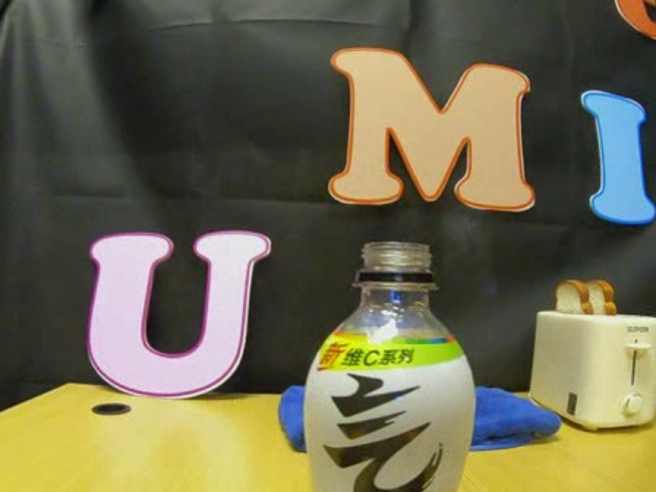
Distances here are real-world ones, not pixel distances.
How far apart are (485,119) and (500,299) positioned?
360 millimetres

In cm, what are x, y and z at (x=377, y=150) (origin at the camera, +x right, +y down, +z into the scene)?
(7.7, -17.8, 74.4)

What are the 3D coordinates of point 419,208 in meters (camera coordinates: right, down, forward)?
(0.146, -0.071, 0.748)

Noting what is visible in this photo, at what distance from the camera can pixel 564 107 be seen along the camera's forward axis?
792mm

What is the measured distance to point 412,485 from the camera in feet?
0.417

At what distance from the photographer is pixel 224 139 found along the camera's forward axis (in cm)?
72.6

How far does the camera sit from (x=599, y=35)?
818mm

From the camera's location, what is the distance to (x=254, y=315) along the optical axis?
69.8 cm

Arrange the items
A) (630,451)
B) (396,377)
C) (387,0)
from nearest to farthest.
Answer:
(396,377)
(630,451)
(387,0)

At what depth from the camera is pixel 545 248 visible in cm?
76.6

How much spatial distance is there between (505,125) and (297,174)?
38.3cm

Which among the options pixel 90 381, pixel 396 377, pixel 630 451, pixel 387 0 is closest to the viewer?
pixel 396 377

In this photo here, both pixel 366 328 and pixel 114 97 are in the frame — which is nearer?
pixel 366 328

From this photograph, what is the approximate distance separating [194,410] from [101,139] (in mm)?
510

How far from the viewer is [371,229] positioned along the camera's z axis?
73.6 cm

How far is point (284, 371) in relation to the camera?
693 mm

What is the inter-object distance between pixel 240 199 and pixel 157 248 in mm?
154

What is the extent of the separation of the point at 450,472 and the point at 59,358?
2.310 feet

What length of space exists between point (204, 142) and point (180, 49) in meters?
0.220

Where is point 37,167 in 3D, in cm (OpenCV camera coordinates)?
(-48.4, -17.2, 67.5)

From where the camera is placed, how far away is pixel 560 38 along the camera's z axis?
0.817 m

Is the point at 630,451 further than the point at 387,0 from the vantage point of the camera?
No

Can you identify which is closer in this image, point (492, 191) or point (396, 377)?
point (396, 377)
